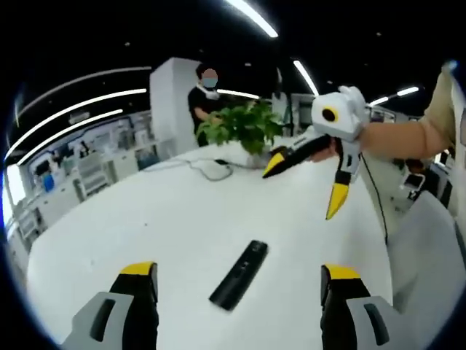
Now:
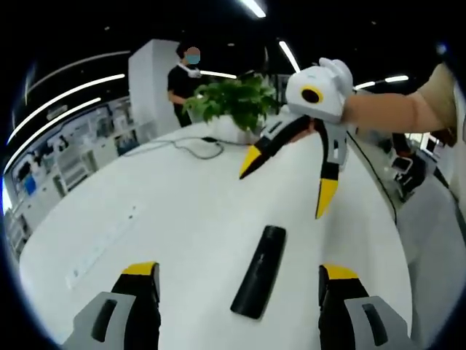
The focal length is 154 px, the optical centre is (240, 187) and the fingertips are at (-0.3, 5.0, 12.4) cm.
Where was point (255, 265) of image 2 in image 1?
[236, 270]
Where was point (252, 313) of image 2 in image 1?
[225, 305]
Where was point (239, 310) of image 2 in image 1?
[216, 302]
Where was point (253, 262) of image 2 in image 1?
[234, 268]
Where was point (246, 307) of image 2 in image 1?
[222, 299]
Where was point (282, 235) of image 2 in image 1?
[263, 249]
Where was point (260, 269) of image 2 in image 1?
[240, 273]
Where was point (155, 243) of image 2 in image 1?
[161, 248]
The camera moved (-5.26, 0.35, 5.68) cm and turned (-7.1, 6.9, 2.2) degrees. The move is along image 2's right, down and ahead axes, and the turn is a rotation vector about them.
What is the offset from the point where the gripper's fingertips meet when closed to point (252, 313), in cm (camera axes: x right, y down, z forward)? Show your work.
Same point in image 1: (225, 305)
Lens distortion: too large to triangulate
Estimated depth ≈ 13.8 cm
Right of the camera ≈ 1.4 cm
Down from the camera ≈ 14.8 cm
From the fingertips = (right, down, depth) - fingertips = (1.4, 14.8, 13.8) - (-0.3, 5.0, 12.4) = (1.7, 9.8, 1.4) cm
Is that point where the fingertips would close? no
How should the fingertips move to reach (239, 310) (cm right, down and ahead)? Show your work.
Same point in image 1: (216, 302)
Lens distortion: too large to triangulate
Estimated depth ≈ 14.1 cm
Right of the camera ≈ -0.2 cm
Down from the camera ≈ 14.6 cm
From the fingertips = (right, down, depth) - fingertips = (-0.2, 14.6, 14.1) - (-0.3, 5.0, 12.4) = (0.1, 9.6, 1.7) cm
Is that point where the fingertips would close? no
